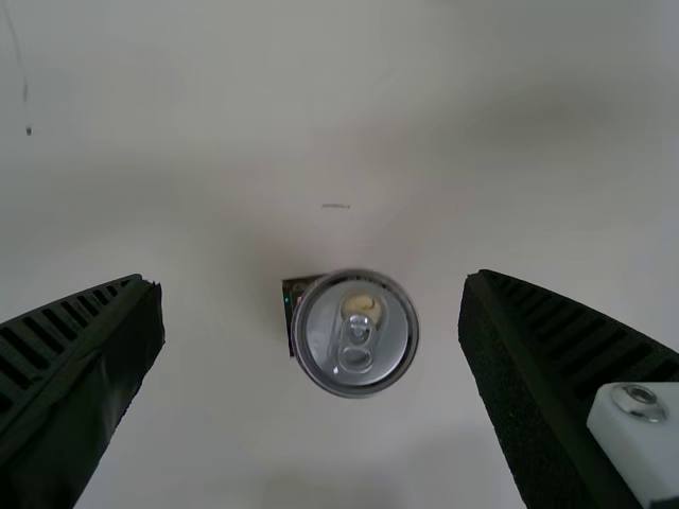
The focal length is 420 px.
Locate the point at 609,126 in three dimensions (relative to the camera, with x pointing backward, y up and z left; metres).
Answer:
(-0.389, 0.115, -0.256)

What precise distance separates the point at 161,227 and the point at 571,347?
1.030 feet

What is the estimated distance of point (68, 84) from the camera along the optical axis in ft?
1.142

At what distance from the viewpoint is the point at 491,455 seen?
319 millimetres

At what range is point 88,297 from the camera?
0.101 m

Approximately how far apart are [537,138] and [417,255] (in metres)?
0.162

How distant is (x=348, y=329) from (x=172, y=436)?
203 mm

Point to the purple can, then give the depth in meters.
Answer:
(354,333), 0.180 meters

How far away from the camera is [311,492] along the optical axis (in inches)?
11.88

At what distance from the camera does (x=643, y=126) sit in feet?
1.288

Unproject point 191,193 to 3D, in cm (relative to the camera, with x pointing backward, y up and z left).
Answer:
(-33.9, 4.5, 12.1)

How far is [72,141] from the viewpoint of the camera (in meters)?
0.338

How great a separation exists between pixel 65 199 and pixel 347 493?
0.316 m

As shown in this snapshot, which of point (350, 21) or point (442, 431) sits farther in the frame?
point (350, 21)

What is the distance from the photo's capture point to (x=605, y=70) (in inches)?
15.82

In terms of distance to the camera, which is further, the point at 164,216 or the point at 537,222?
the point at 537,222

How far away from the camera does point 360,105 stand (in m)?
0.369

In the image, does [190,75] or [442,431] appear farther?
[190,75]
